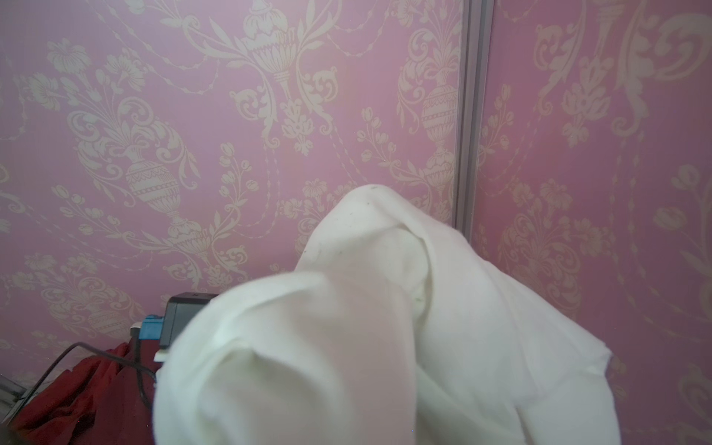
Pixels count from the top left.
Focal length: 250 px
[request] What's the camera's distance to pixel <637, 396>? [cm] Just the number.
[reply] 31.5
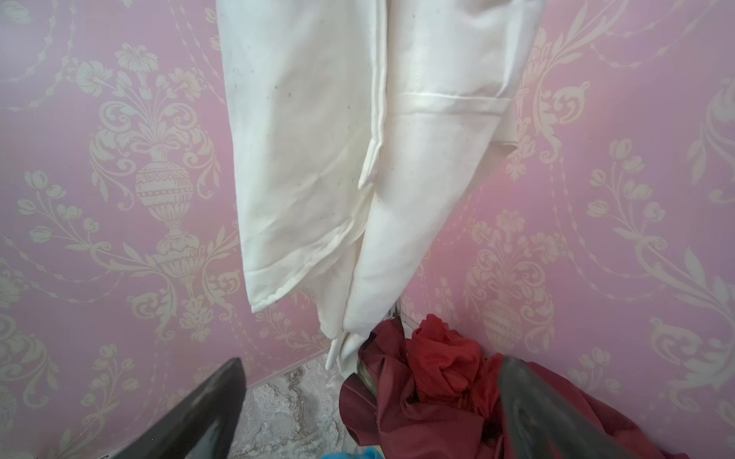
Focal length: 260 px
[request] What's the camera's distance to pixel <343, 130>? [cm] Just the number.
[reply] 14.9
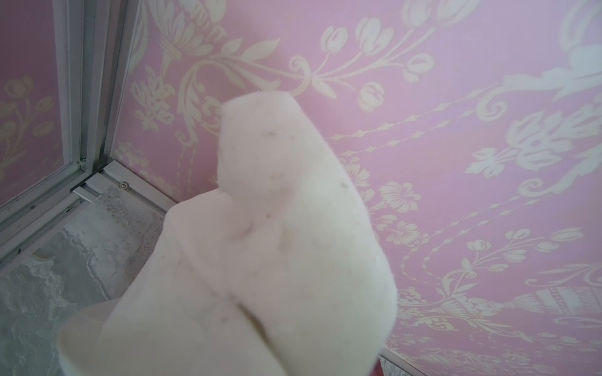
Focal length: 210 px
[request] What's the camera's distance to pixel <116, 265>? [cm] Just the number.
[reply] 28.7
